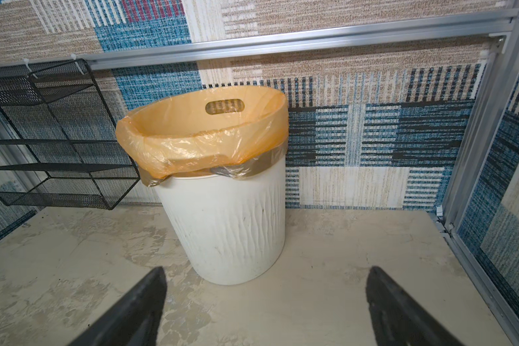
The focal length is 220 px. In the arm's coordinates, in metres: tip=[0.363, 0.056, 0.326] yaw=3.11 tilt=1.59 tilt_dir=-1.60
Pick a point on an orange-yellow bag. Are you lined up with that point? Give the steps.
Orange-yellow bag: at (218, 148)
Where the gripper would land if lowered straight down: below the picture
Gap right in the picture: about -0.058 m
Gap up in the picture: about 0.183 m
Picture right, in the arm's axes = (cos(yaw), sin(yaw)) = (cos(3.11), sin(3.11)) = (-1.000, 0.032)
Picture up, in the arm's axes = (-sin(yaw), cos(yaw)) = (-0.032, -1.000)
Move = gap right * picture right + gap up * picture up = -0.058 * (-1.000, 0.032) + 0.183 * (-0.032, -1.000) = (0.052, -0.185) m
New position = tip + move = (0.363, 0.056) + (0.052, -0.185) = (0.415, -0.129) m
Length of the move = sqrt(0.052^2 + (-0.185)^2) = 0.192 m
Lined up (within 0.02 m)? 0.192 >= 0.02, so no
